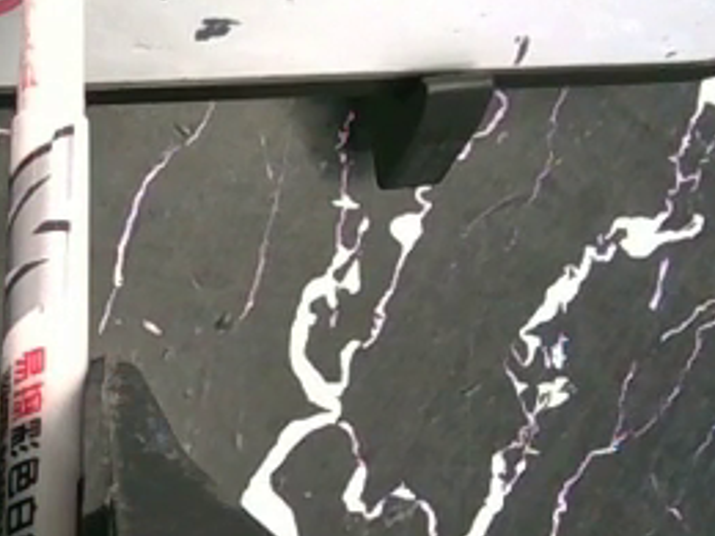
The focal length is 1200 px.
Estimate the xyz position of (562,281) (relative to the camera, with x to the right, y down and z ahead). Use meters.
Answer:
(0.043, 0.003, 0.274)

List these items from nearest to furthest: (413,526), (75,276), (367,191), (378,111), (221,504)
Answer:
(221,504) < (75,276) < (378,111) < (367,191) < (413,526)

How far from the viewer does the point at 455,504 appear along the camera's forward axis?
275mm

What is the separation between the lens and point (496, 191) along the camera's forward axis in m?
0.263

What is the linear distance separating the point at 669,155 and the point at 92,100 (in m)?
0.136

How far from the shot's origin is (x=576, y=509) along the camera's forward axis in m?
0.288

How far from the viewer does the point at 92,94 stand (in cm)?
19.8

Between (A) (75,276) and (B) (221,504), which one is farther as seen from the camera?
(A) (75,276)

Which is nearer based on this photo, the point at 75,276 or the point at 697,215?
the point at 75,276

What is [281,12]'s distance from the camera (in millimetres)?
190

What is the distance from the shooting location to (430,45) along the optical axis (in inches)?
8.25

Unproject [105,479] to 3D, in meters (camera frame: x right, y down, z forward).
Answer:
(-0.022, 0.018, 0.101)

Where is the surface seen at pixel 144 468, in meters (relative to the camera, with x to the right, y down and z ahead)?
(-0.019, 0.018, 0.103)

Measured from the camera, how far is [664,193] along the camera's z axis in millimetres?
280

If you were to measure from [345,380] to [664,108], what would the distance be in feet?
0.299

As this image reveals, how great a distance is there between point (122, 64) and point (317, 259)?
72mm

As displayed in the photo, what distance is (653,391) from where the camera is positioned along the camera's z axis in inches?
11.39

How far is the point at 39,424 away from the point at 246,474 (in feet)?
0.424

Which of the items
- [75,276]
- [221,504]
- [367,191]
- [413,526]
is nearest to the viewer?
[221,504]

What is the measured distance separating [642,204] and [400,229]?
0.057 m

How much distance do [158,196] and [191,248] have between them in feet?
0.042

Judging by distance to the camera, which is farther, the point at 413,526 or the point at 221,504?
the point at 413,526

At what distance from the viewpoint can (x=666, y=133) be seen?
276mm
